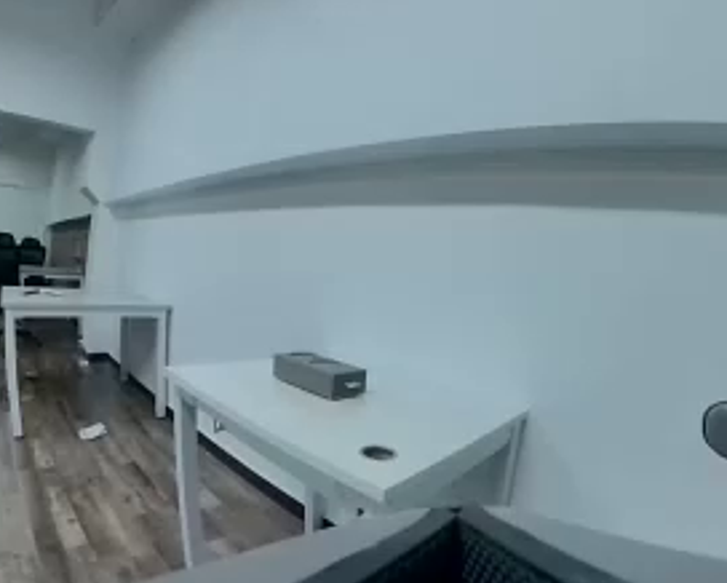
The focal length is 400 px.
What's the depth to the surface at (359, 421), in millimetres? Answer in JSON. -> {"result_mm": 866}
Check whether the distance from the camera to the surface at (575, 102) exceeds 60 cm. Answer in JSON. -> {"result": true}
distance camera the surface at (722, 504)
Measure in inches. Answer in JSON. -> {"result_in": 25.1}
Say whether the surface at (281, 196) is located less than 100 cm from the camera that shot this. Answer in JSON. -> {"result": false}
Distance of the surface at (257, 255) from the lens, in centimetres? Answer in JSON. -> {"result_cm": 200.0}
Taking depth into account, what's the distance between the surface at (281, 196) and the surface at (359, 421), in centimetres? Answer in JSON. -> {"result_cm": 132.5}
